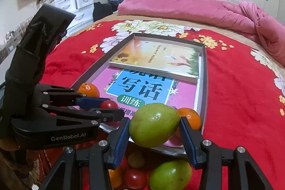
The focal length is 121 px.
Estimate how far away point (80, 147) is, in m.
0.13
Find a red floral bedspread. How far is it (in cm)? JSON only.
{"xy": [244, 108], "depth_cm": 18.2}
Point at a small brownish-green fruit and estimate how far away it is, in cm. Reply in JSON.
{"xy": [136, 160], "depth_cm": 12.7}
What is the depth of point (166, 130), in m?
0.10
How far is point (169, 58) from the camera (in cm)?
28.0
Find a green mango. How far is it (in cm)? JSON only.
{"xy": [154, 125], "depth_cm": 9.7}
